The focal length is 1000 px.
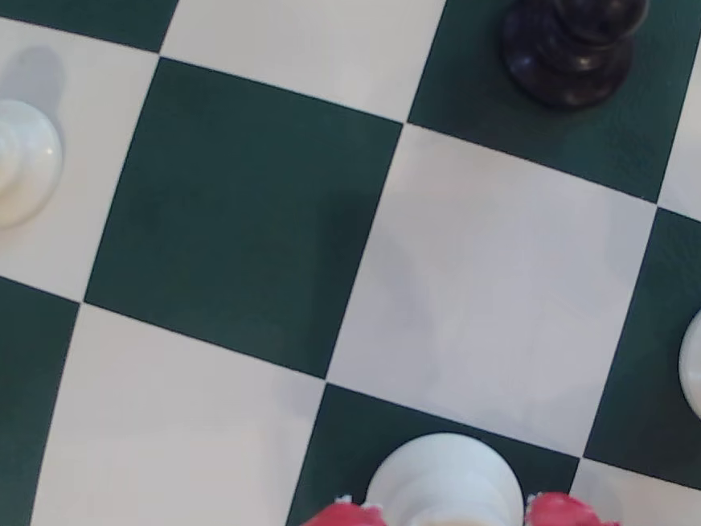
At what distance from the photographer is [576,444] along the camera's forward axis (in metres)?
0.131

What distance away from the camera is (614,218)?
0.432 feet

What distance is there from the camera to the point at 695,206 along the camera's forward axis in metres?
0.131

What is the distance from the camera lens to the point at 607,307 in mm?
131

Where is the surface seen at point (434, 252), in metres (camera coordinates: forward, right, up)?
(0.133, 0.011, 0.001)

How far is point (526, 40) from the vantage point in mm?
127

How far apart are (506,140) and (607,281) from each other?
0.024m

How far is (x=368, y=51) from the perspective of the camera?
13.4 centimetres

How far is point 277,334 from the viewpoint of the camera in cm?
13.3

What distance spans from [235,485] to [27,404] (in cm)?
3.3

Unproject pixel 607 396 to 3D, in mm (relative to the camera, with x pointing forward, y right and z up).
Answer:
(131, 35, -18)

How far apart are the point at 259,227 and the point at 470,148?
3.0 centimetres

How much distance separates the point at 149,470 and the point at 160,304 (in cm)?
2.3

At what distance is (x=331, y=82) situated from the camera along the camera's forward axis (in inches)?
5.28

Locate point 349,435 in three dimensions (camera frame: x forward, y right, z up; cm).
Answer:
(13.3, 0.0, -2.3)

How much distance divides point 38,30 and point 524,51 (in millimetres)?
71

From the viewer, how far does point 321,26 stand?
0.441 ft
